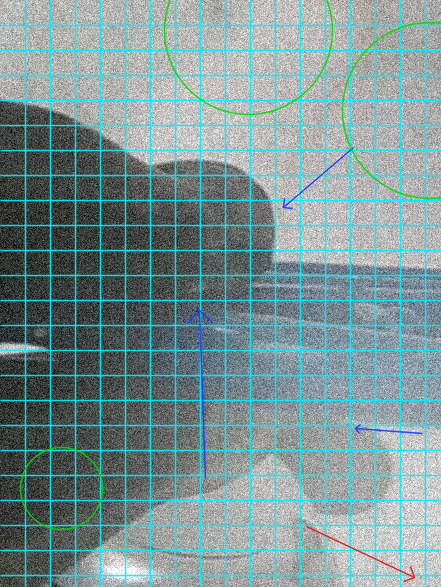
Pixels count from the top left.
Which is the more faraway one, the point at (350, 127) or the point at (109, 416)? point at (350, 127)
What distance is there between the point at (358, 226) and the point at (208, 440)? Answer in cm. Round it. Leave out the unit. 59
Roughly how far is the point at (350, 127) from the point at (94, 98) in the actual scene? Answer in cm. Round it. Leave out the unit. 23
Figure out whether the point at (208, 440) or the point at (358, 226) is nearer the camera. point at (208, 440)
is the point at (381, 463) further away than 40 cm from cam Yes
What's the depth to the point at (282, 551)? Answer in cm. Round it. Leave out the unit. 29
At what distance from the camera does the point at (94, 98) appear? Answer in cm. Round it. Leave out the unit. 70
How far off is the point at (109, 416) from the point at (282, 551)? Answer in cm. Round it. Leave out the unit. 25
